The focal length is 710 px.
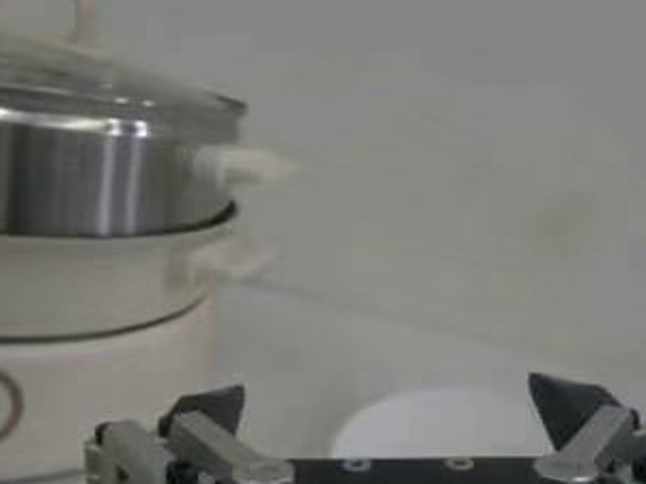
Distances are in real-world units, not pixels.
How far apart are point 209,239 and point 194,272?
2.6 centimetres

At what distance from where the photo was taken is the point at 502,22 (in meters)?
0.708

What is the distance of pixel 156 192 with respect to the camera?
1.318 feet

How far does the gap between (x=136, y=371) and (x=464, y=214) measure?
43.2cm

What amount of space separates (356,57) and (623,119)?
0.283 m

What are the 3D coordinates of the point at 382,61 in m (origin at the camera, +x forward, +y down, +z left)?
(0.748, -0.192, -0.063)

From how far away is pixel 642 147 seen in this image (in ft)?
2.301

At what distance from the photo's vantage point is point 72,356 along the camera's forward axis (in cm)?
39.4

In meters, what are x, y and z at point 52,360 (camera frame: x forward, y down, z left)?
(0.388, 0.063, 0.144)

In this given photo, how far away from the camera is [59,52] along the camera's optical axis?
441 mm

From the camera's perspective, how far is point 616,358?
749mm

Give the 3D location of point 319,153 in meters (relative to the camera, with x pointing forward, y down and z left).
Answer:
(0.777, -0.096, 0.003)

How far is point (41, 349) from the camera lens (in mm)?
385

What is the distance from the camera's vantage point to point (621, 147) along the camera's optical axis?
706 mm

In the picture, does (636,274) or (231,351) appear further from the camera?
(636,274)

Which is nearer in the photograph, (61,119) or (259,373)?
(61,119)

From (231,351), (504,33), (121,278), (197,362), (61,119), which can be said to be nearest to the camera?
(61,119)

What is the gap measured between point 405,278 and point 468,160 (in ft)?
0.480

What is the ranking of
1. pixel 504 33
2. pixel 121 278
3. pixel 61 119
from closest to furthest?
pixel 61 119
pixel 121 278
pixel 504 33

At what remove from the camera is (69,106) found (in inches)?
14.20

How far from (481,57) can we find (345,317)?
1.011ft

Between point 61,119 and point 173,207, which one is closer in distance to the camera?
point 61,119

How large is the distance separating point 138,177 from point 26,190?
59mm
